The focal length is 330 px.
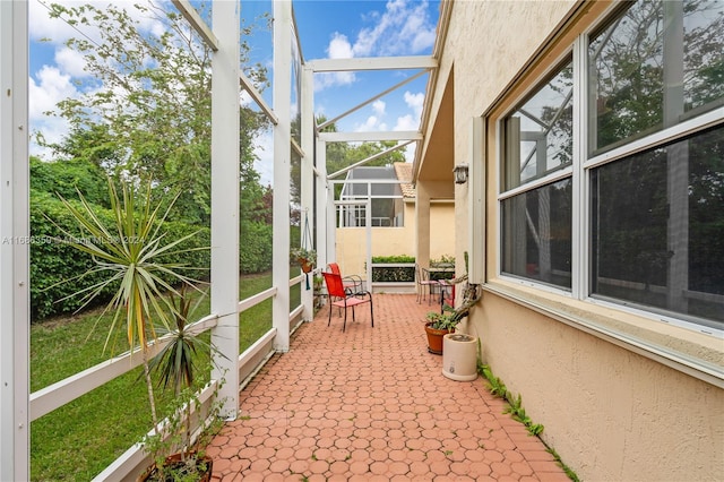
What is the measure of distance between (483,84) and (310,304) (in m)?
4.26

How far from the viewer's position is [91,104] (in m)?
1.56

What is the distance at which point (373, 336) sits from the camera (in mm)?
4855

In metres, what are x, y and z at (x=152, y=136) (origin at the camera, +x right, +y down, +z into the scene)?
(-1.28, -0.64, 1.98)

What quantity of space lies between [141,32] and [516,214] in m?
2.96

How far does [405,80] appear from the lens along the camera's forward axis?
5.76 metres

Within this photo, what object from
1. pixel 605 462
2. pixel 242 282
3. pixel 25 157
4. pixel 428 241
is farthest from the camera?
pixel 428 241

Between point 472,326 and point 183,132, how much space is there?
10.8ft

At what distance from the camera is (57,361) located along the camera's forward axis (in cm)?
135

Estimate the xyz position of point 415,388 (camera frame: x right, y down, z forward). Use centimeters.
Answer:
(51, 139, 307)

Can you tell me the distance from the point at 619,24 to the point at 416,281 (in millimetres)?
7376

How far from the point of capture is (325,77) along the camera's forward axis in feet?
25.2

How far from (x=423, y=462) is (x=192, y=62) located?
3255 millimetres

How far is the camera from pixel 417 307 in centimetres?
709

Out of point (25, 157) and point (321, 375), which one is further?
point (321, 375)

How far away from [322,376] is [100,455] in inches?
77.3

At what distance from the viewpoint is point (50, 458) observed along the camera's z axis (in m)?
1.48

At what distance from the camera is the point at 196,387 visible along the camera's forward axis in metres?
1.80

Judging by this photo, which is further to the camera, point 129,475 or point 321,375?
point 321,375

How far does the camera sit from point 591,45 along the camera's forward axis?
6.04ft

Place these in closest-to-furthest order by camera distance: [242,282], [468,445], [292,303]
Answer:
1. [468,445]
2. [242,282]
3. [292,303]

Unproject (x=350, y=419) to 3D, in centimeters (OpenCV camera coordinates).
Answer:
(-9, 138, 253)
